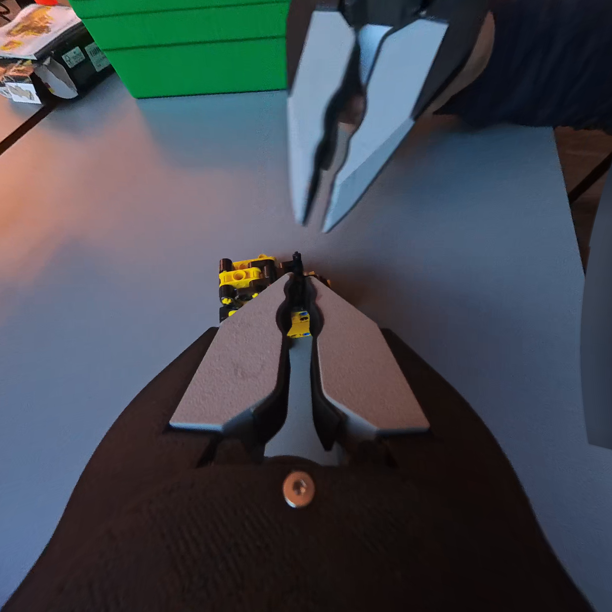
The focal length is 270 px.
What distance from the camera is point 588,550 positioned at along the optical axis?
0.131 metres

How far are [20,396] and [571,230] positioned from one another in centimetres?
42.1

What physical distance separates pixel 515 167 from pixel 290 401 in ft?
0.944

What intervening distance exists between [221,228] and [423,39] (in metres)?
0.178

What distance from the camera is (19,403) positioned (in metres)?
0.174

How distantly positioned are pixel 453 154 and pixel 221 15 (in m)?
0.269

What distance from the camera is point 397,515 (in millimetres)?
47

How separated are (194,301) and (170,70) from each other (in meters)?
0.299

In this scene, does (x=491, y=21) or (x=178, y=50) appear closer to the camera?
(x=491, y=21)

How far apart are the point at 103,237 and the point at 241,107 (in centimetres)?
22.2

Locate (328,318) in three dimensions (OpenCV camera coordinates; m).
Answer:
(0.008, 0.005, 0.100)

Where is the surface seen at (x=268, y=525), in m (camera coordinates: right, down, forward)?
(-0.006, 0.037, 0.046)

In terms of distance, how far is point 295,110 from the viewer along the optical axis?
0.442ft

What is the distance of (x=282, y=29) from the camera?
27.2cm

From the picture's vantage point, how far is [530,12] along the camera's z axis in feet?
0.684

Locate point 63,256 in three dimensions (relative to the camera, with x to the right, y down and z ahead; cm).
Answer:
(-21.1, -4.3, 22.7)

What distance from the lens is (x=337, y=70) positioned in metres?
0.129

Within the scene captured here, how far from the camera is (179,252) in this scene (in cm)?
22.4

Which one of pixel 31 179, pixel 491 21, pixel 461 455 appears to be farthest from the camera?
pixel 31 179

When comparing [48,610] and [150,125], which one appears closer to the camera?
[48,610]

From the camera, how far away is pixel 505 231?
0.217 metres

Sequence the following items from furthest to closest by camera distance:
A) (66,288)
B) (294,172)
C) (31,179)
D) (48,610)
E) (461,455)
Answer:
1. (31,179)
2. (66,288)
3. (294,172)
4. (461,455)
5. (48,610)
